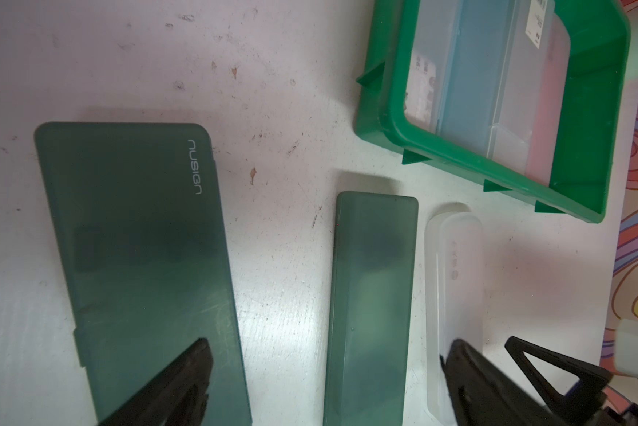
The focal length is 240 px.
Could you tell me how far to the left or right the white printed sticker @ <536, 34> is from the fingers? 0.23 metres right
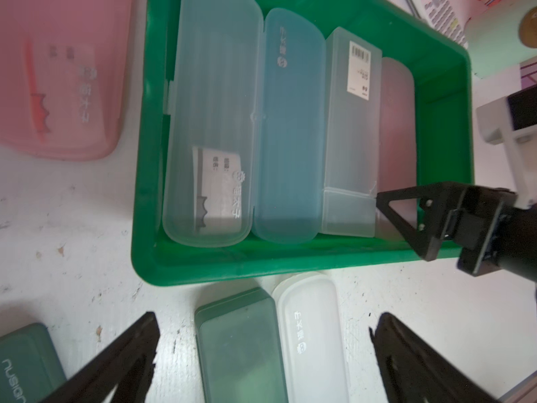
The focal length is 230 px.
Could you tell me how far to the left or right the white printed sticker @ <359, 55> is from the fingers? 0.11 metres right
